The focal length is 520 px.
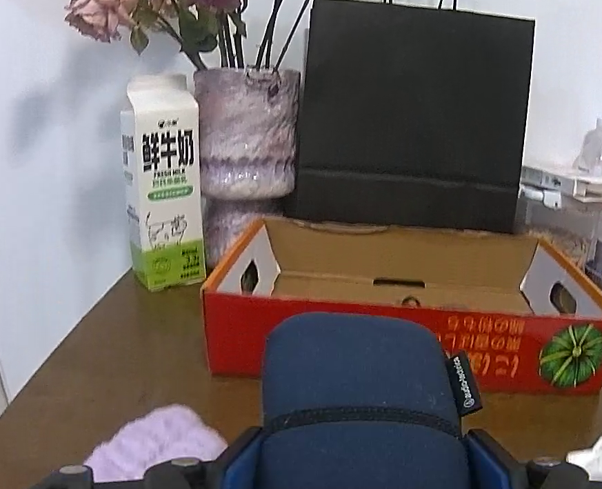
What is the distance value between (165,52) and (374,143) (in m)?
0.318

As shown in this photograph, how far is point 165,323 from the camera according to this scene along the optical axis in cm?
48.1

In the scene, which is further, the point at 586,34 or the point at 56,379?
the point at 586,34

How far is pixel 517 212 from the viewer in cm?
57.8

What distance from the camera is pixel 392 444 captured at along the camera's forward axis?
119 mm

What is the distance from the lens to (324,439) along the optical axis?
123mm

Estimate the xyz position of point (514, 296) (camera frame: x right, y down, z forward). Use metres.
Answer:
(0.246, 0.057, 0.558)

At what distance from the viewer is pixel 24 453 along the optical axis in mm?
290

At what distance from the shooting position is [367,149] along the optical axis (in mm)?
566

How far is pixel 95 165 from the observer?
0.699m

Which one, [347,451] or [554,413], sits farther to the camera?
[554,413]

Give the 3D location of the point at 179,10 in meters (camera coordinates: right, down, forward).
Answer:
(-0.140, -0.262, 0.522)

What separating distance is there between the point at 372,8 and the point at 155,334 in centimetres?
40.7

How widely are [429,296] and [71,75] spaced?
0.576 meters

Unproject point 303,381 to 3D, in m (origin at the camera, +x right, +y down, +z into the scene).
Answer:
(0.000, 0.039, 0.146)

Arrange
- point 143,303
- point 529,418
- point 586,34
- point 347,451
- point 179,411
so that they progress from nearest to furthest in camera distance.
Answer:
point 347,451, point 179,411, point 529,418, point 143,303, point 586,34

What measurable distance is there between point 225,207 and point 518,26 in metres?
0.389

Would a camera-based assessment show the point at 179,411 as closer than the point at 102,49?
Yes

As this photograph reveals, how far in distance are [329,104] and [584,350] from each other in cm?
36.6

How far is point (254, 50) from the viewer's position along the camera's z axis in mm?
647

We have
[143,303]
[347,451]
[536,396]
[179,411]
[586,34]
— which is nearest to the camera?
[347,451]

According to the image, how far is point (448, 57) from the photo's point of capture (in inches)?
20.74

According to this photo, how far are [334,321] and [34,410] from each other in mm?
287
